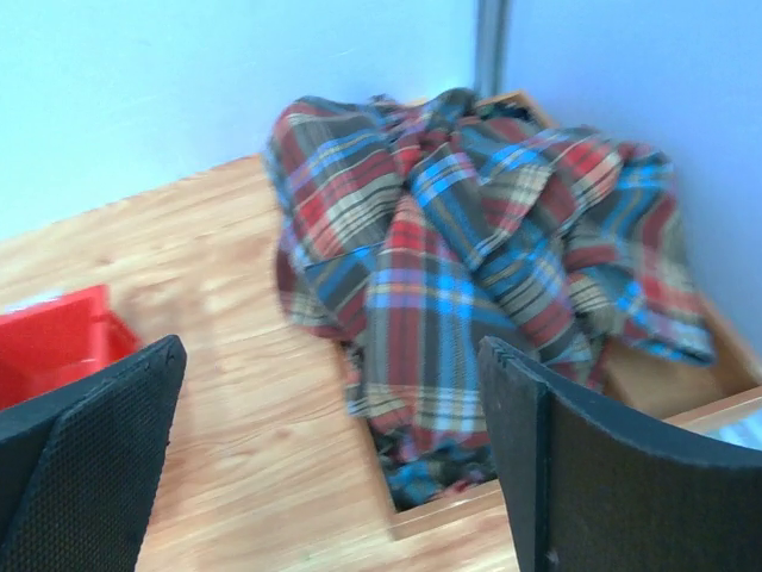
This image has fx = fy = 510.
1. With a reach of 45 centimetres from the fingertips, would the gripper be unable to touch the wooden tray at (699, 398) without moving the arm? (yes/no)
No.
2. Say left or right: where is the gripper relative to the red plastic bin at (29, 350) in the picture?
Right.
